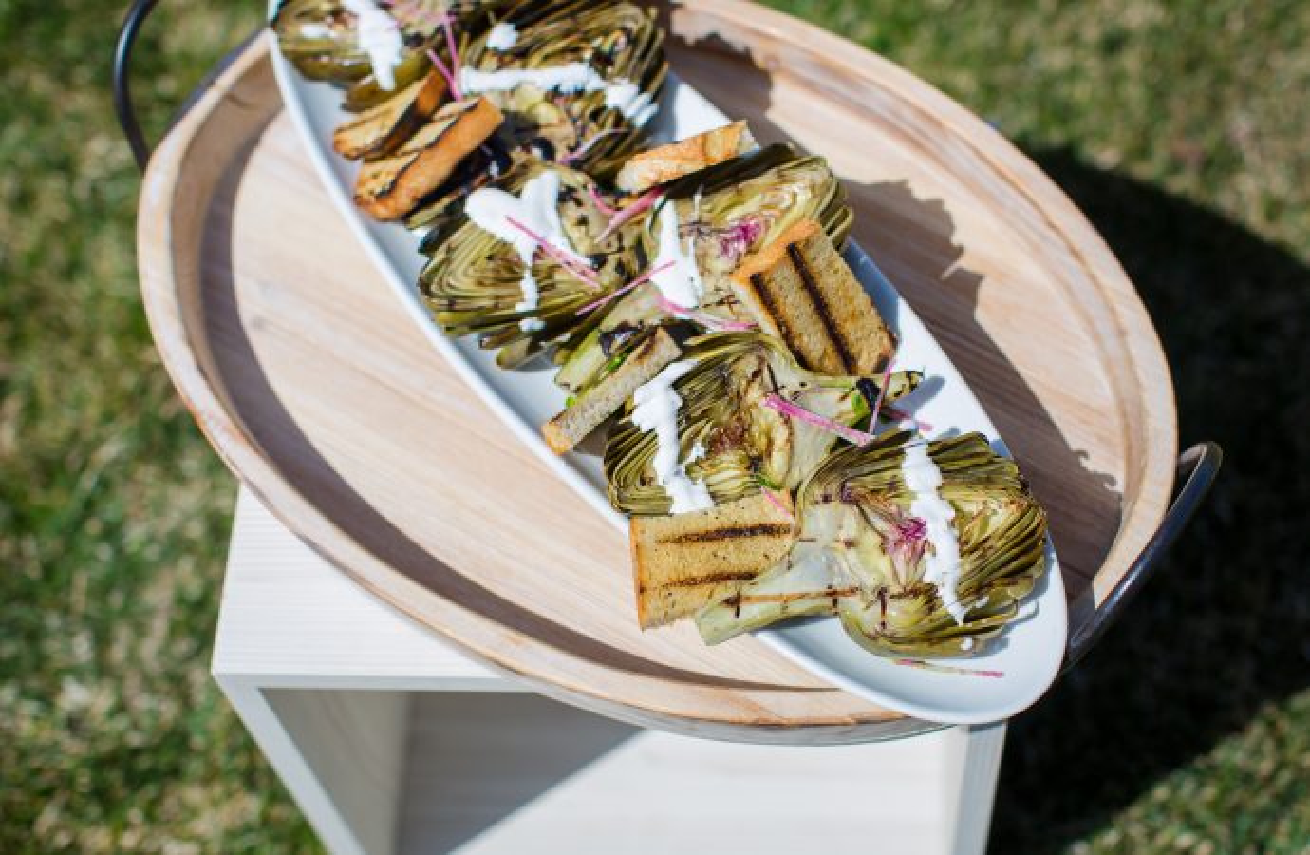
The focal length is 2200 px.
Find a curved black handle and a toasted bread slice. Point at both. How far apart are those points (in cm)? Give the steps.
Curved black handle: pixel (1155, 548), depth ≈ 81.0 cm
Toasted bread slice: pixel (815, 303), depth ≈ 84.1 cm
Difference across the image ≈ 15.3 cm
Depth difference = 84.1 - 81.0 = 3.1 cm
Distance = √(difference across the image² + depth difference²) = √(15.3² + 3.1²) = 15.6 cm
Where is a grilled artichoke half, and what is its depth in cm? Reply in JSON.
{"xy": [895, 550], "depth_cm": 79.8}
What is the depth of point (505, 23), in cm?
93.5
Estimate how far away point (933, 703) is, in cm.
79.5
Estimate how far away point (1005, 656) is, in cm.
80.3
